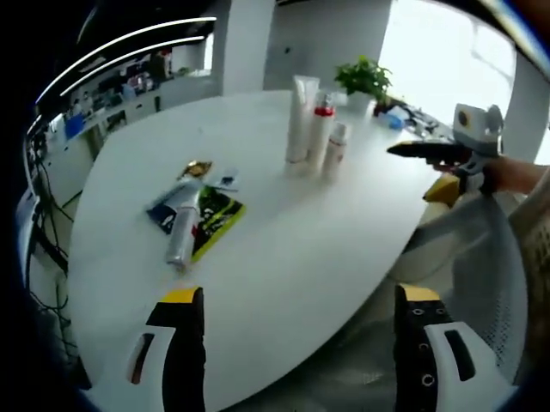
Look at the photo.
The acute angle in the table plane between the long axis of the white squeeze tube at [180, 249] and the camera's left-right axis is 86°.
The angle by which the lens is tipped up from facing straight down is 45°.
